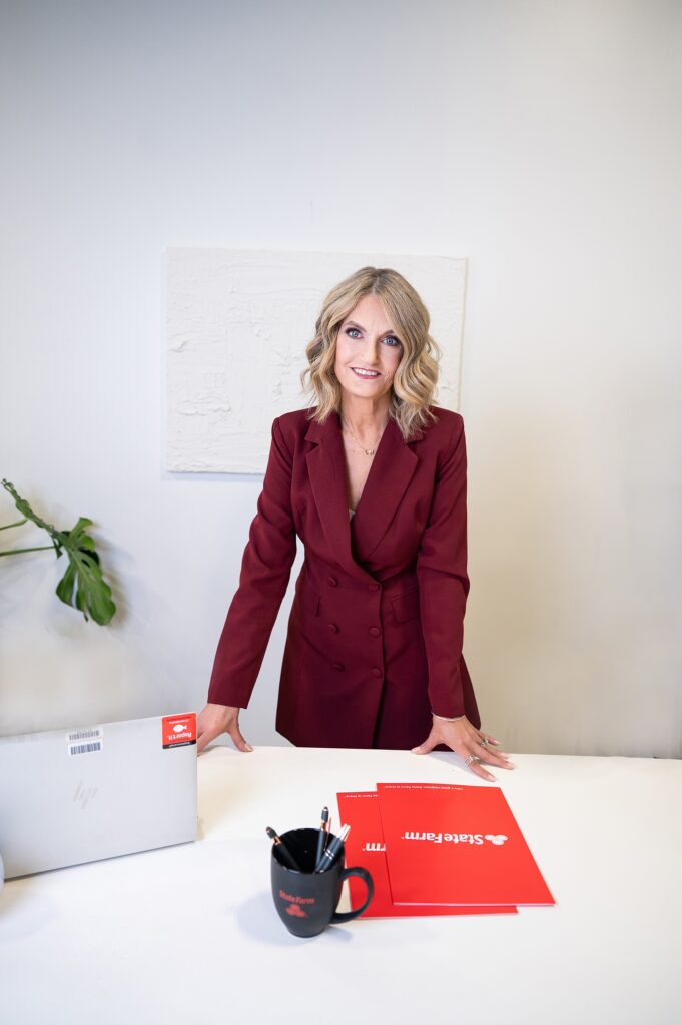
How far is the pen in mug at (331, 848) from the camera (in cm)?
96.8
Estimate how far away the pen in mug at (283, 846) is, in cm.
99.6
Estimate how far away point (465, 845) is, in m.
1.13
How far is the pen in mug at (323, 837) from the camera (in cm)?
99.2
